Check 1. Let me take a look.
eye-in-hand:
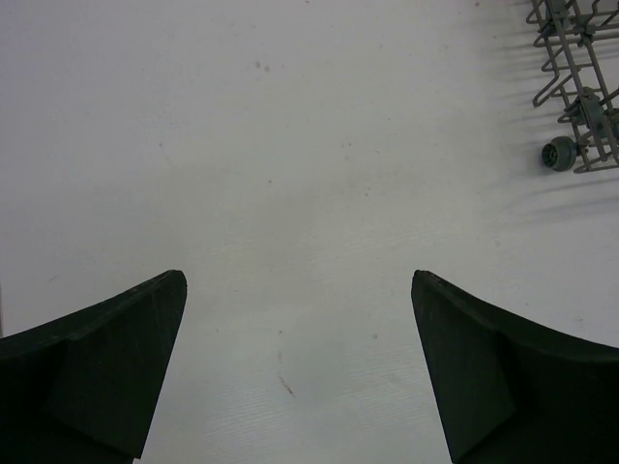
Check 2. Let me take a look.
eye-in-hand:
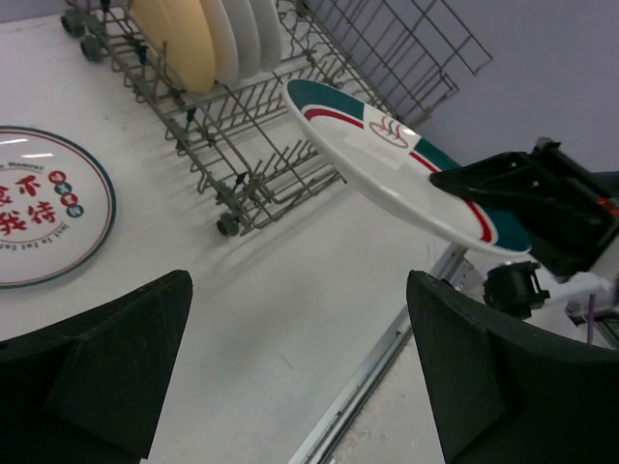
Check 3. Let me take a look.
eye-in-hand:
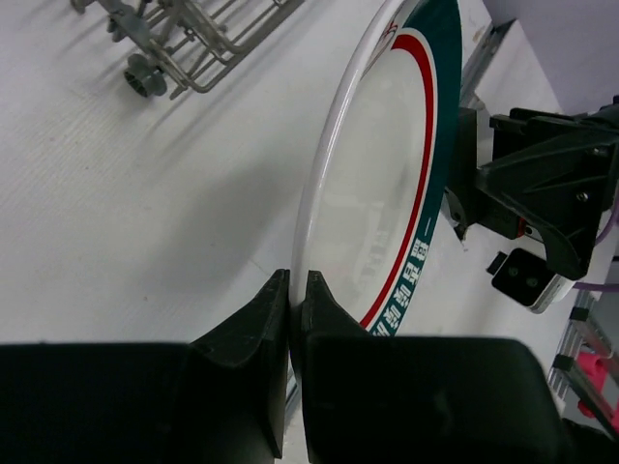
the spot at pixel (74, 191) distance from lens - 12 in
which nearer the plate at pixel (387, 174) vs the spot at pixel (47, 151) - the plate at pixel (387, 174)
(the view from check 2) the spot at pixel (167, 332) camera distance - 5 in
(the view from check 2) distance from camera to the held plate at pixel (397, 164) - 12 in
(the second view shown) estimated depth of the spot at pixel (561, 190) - 11 in
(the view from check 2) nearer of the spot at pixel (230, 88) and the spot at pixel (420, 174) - the spot at pixel (420, 174)
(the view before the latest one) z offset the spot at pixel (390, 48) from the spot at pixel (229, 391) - 14 in
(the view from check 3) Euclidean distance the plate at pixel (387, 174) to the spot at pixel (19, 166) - 11 in
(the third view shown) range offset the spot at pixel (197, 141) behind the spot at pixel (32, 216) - 3 in
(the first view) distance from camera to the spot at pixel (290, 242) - 15 in
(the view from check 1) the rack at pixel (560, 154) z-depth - 15 in
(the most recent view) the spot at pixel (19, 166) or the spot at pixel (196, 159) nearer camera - the spot at pixel (19, 166)
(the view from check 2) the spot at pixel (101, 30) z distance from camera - 20 in
